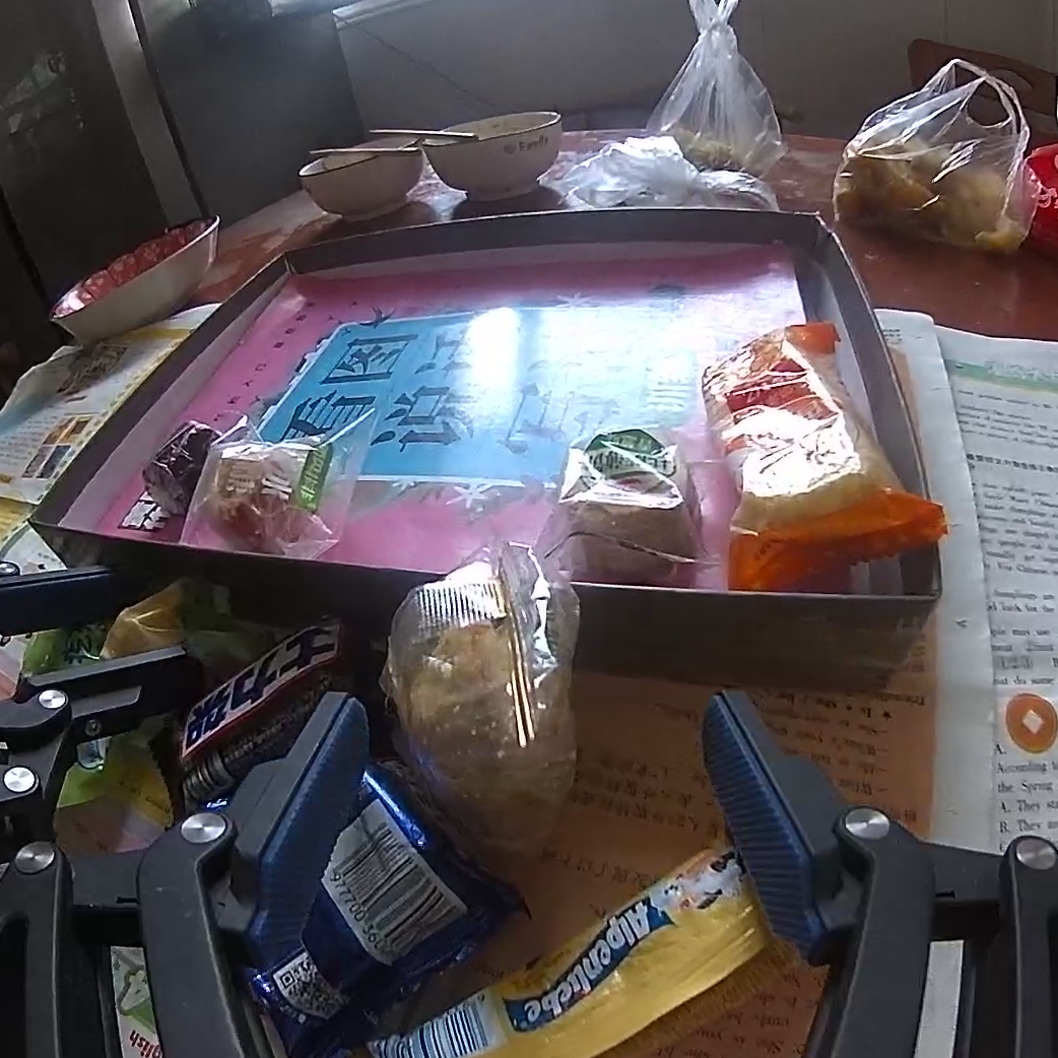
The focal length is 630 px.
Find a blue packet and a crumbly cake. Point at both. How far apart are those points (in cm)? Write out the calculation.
Blue packet: pixel (374, 896), depth: about 10.4 cm
Crumbly cake: pixel (485, 692), depth: about 11.1 cm
Offset across the image: about 4.7 cm
Depth offset = 11.1 - 10.4 = 0.7 cm
Distance = sqrt(offset across the image^2 + depth offset^2) = sqrt(4.7^2 + 0.7^2) = 4.8 cm
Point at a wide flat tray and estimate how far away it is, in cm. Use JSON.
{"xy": [851, 632], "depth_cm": 12.1}
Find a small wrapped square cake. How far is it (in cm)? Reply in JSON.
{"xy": [633, 494], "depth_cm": 14.7}
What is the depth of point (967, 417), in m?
0.198
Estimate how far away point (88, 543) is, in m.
0.177
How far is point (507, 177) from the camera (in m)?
0.420
